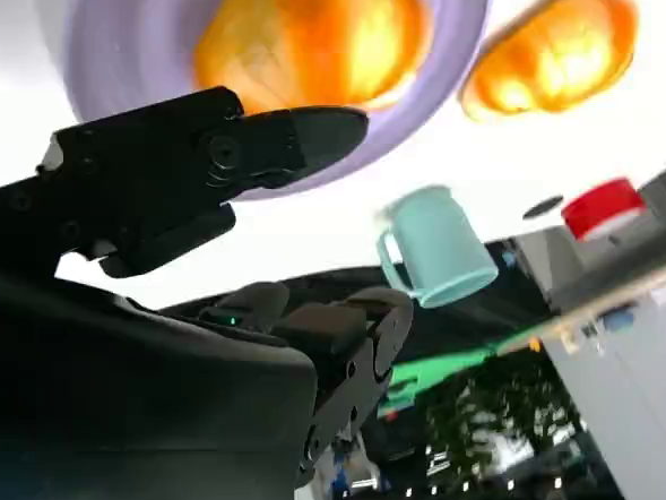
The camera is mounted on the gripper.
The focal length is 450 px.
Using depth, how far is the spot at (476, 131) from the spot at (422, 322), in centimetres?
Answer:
58.4 centimetres
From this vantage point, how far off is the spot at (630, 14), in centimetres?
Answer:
24.7 centimetres
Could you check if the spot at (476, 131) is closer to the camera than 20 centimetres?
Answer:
No
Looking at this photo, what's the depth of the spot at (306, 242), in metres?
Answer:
0.436 metres
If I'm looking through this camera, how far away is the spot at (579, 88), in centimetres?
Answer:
26.7 centimetres
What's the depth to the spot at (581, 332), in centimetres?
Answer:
225.9 centimetres
